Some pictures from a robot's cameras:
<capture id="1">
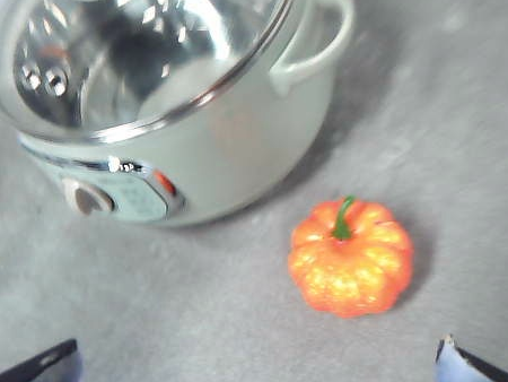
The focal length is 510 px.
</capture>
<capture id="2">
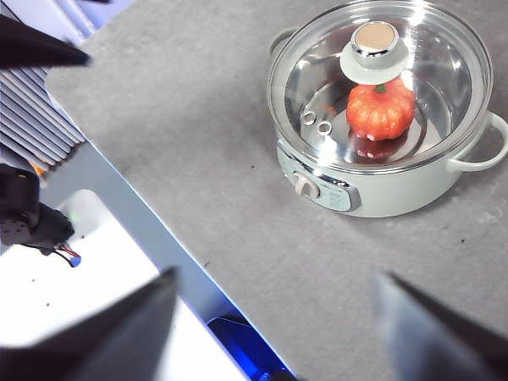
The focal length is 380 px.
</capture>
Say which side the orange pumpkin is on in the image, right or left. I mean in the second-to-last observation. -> right
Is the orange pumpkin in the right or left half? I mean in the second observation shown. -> right
